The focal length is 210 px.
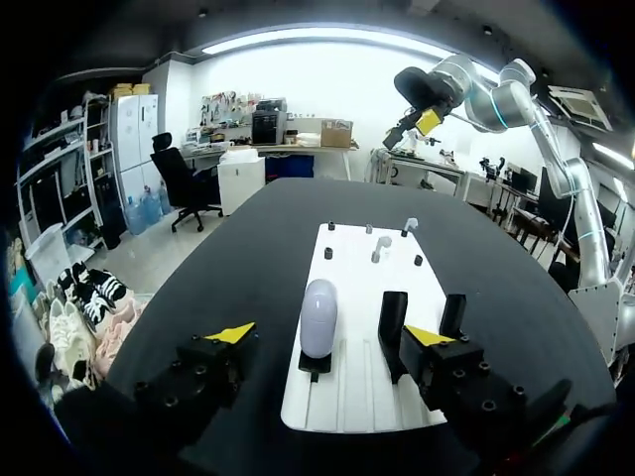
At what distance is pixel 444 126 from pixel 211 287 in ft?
11.414

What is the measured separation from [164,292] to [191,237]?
6.540 ft

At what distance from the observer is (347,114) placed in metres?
2.524

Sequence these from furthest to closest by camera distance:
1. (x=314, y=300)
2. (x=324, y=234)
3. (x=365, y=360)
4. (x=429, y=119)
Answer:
(x=324, y=234) > (x=429, y=119) > (x=365, y=360) > (x=314, y=300)

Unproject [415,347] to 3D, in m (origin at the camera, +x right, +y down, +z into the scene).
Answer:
(0.043, 0.051, 0.094)

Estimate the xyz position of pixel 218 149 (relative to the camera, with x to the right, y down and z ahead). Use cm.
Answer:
(-152.1, -135.3, 228.4)

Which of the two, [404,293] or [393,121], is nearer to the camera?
[404,293]

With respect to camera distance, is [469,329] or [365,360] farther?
[469,329]

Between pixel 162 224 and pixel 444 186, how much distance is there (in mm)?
3825

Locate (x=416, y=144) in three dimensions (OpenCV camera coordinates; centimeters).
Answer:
(111.6, -140.1, 236.7)

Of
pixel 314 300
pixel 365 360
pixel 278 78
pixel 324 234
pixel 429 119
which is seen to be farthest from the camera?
pixel 278 78

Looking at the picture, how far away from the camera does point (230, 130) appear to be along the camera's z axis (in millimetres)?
2612

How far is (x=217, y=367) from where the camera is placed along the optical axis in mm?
65

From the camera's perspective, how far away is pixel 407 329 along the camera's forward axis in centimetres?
11.0

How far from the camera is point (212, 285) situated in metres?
0.217

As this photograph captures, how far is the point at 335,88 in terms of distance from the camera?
2331mm

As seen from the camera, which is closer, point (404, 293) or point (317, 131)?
point (404, 293)

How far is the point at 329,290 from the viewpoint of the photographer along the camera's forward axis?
13.7cm

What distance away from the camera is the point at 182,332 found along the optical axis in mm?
155

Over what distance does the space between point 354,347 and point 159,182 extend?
349.0 cm

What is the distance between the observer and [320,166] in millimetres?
2937

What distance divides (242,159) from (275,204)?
6.097 feet

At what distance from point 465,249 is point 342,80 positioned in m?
3.087
